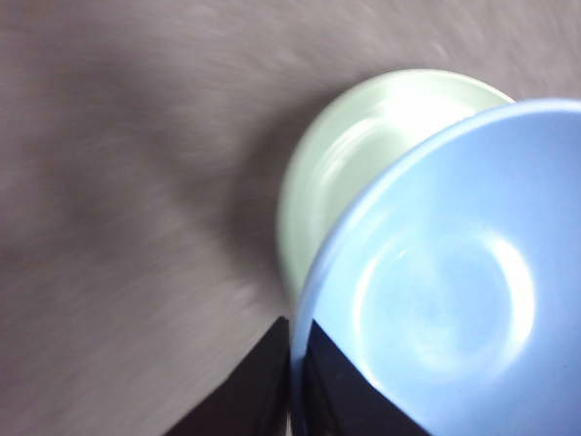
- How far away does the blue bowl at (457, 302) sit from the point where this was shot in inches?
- 6.3 inches or so.
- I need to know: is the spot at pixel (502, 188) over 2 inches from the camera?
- yes
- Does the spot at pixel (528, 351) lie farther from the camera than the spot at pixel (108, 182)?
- no
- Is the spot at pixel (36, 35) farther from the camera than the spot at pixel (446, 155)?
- yes
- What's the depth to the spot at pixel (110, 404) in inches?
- 9.0 inches.
